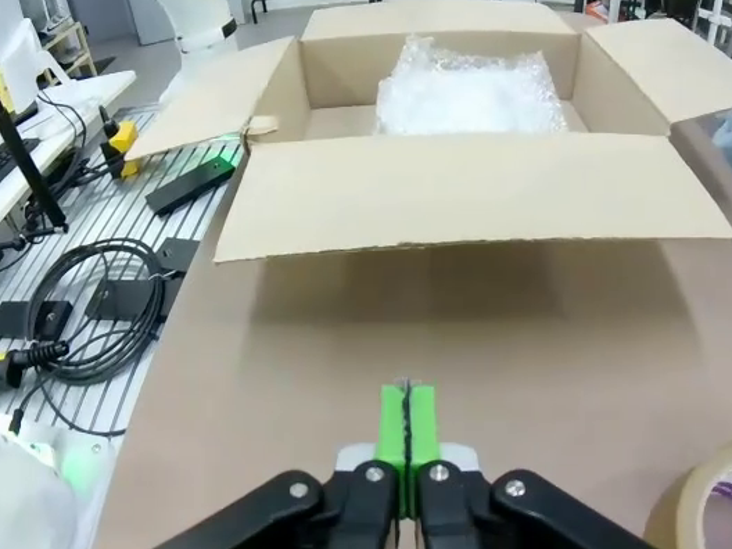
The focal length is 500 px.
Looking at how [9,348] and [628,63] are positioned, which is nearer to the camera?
[628,63]

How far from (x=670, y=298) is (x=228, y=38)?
819mm

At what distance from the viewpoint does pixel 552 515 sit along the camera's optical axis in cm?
8.4

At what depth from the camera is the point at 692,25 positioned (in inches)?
90.20

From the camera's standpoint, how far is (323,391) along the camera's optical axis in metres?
0.334

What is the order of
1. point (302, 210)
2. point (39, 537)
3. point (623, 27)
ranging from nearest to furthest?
1. point (302, 210)
2. point (39, 537)
3. point (623, 27)

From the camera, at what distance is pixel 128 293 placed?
23.69 inches

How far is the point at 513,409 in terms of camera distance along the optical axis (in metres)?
0.310

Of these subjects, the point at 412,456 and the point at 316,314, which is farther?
the point at 316,314

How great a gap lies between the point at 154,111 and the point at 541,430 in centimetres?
104.8

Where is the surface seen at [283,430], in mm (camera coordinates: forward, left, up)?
(315, 55, -104)

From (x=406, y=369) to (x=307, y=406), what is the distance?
74 mm

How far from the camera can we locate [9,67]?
2.270 feet

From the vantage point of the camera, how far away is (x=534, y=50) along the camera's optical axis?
1.783ft

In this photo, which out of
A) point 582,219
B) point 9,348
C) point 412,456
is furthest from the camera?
point 9,348

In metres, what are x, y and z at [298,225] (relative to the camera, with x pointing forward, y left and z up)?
(0.297, 0.041, 0.030)

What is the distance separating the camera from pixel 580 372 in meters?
0.323

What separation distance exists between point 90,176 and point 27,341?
0.357 m

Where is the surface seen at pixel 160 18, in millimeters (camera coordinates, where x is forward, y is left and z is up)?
(3659, 1808, 2226)

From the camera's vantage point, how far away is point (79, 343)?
56.3cm

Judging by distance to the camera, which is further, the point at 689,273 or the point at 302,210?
the point at 689,273

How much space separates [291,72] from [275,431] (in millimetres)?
399

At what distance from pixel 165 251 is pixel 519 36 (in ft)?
1.787
